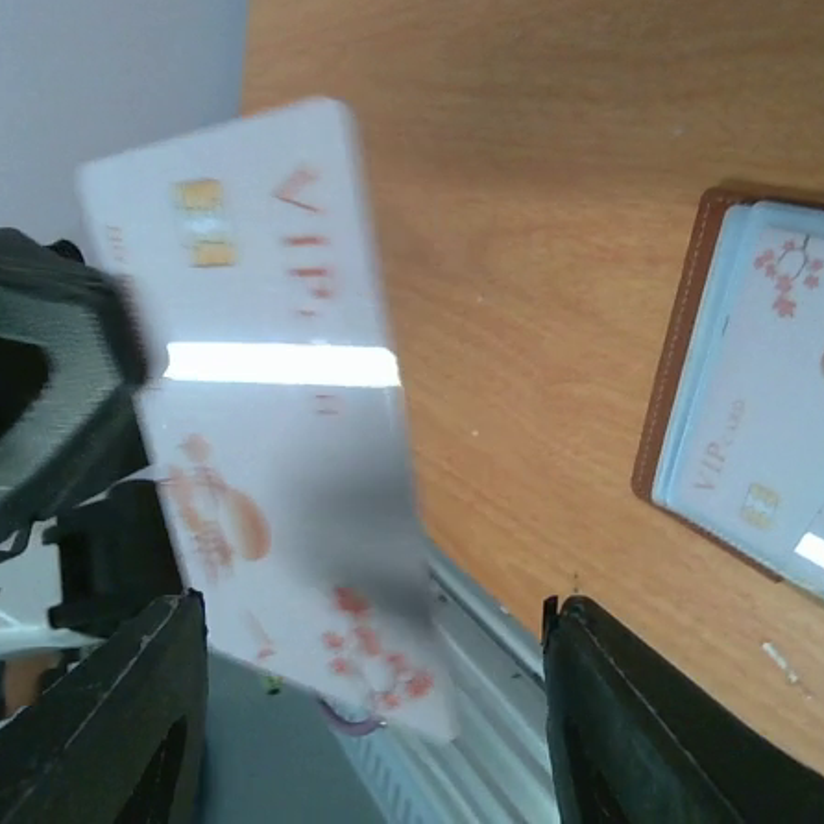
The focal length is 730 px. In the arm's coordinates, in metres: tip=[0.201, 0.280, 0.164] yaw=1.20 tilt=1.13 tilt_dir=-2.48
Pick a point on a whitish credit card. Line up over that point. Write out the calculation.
Whitish credit card: pixel (819, 399)
Spot straight below the gripper: (421, 624)
Offset right in the picture ≈ -0.023 m, after correcting for the viewing angle (in raw pixels, the point is right of the landing spot)
Offset up in the picture ≈ 0.030 m
Picture right, in the arm's axes = (cos(yaw), sin(yaw)) = (cos(1.20), sin(1.20)) = (0.362, 0.932)
Picture up, in the arm's axes = (-sin(yaw), cos(yaw)) = (-0.932, 0.362)
Move = offset right × picture right + offset up × picture up = -0.023 × (0.362, 0.932) + 0.030 × (-0.932, 0.362) = (-0.036, -0.011) m
Target = tip + move = (0.201, 0.280) + (-0.036, -0.011) = (0.165, 0.269) m
Length of the move = √((-0.036)² + (-0.011)²) = 0.038 m
Lined up to begin with (within 0.02 m)? 0.038 ≥ 0.02, so no
